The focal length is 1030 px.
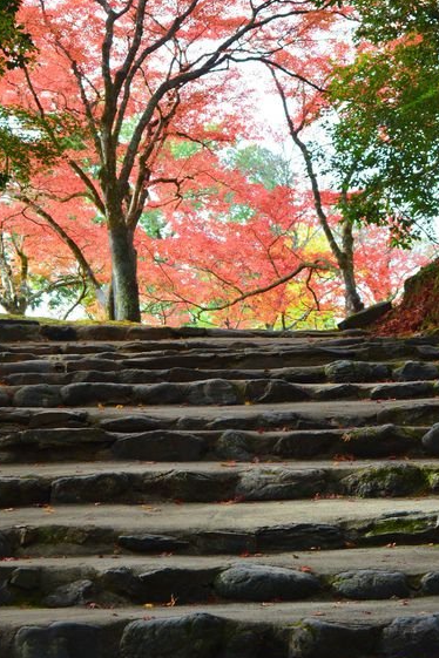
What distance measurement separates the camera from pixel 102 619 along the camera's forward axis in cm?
390

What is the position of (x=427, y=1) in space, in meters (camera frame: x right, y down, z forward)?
(2.01, -3.17, 10.07)

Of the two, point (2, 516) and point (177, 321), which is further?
point (177, 321)

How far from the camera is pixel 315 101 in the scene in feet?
53.3

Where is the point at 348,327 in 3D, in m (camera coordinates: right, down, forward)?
(1.39, -0.01, 11.22)

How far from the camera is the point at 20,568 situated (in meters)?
4.32

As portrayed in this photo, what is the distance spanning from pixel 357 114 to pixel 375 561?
22.1 ft

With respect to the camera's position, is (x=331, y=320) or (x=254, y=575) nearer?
(x=254, y=575)

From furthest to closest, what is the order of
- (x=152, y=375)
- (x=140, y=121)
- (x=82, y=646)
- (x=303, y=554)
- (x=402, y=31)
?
(x=140, y=121)
(x=402, y=31)
(x=152, y=375)
(x=303, y=554)
(x=82, y=646)

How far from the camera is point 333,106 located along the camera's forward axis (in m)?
11.0

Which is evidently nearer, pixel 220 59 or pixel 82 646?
pixel 82 646

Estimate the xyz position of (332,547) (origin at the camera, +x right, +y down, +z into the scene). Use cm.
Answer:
(51, 99, 470)

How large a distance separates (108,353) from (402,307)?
372 cm

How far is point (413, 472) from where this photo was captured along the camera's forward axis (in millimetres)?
5343

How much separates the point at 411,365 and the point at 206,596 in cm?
357

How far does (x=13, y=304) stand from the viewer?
1892cm

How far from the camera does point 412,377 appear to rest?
24.0 feet

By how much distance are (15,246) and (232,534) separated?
1464 centimetres

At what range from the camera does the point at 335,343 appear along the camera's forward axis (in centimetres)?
892

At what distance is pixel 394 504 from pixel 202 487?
3.28 ft

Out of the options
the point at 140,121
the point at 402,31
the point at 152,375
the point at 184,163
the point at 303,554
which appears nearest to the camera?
the point at 303,554

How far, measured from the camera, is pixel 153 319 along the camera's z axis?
26.5m

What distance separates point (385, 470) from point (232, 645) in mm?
1841
